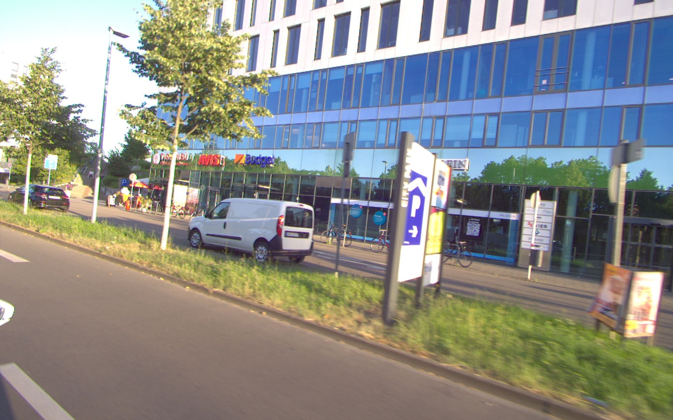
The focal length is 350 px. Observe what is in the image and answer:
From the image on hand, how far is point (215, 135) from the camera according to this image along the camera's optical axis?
9324 mm

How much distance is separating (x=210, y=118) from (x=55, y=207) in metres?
16.7

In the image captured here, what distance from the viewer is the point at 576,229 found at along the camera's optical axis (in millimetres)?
15212

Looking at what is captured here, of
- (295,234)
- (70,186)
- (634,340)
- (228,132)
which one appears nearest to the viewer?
(634,340)

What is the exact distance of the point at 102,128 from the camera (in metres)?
12.8

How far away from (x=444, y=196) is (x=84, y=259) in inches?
321

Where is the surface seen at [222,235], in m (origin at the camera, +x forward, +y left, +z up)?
(10.87, 3.62, -0.50)

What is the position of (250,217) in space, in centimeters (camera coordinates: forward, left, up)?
(1034, 261, 5)

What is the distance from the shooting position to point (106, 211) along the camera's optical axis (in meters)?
26.4

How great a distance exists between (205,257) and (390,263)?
567cm

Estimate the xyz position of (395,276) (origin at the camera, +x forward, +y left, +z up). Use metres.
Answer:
(5.29, -0.88, -0.84)

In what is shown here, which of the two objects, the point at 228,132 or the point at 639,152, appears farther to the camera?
the point at 228,132

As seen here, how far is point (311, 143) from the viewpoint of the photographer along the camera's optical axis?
75.8 ft

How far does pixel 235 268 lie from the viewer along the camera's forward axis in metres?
7.46

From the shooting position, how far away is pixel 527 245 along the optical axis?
1571cm

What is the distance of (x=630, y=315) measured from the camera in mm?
4753

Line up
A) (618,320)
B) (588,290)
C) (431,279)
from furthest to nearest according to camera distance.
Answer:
(588,290) → (431,279) → (618,320)

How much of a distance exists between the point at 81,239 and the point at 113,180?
43.7 meters

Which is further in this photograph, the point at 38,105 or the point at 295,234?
the point at 38,105

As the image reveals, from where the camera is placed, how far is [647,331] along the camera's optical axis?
4.89 metres

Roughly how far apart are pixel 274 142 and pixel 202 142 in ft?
51.8

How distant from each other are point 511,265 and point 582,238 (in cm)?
306

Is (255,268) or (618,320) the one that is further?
(255,268)
